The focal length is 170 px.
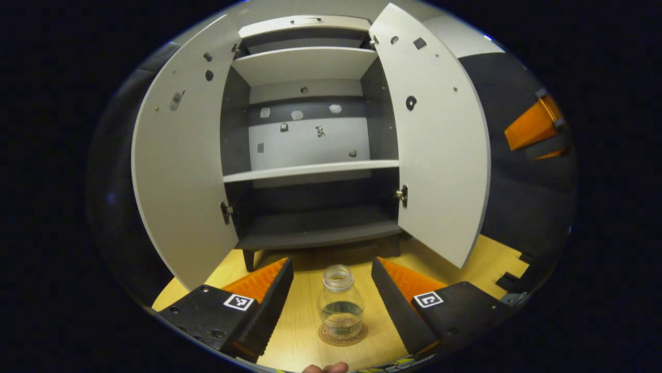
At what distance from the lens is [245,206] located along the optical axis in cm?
47.9

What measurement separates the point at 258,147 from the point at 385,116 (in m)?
0.488

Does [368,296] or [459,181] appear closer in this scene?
[459,181]

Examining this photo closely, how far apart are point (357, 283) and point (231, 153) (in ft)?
1.805

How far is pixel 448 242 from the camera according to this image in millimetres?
233

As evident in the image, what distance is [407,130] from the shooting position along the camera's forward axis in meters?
0.336

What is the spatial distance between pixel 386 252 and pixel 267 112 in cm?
73.5

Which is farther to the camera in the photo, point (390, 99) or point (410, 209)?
point (390, 99)

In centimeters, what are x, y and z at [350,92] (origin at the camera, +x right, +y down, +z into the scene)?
(8.6, -46.9, 60.1)

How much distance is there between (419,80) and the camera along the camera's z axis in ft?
0.778

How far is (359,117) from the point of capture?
0.627m

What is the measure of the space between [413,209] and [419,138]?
0.593 ft

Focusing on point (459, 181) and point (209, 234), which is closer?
point (459, 181)

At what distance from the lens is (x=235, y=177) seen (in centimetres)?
33.5

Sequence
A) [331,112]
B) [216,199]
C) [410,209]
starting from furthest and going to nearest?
[331,112] > [410,209] > [216,199]

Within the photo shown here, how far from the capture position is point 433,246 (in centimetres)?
27.4

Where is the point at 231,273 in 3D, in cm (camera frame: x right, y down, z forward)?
(-30.3, 29.5, 37.9)

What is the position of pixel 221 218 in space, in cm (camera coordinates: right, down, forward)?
(-24.8, 7.6, 31.0)

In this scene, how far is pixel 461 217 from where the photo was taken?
0.209 metres

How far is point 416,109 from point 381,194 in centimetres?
33.8

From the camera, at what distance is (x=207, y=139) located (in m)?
0.268

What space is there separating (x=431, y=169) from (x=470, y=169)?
0.098m

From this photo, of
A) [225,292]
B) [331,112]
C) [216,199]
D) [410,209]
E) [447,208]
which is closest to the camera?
[225,292]
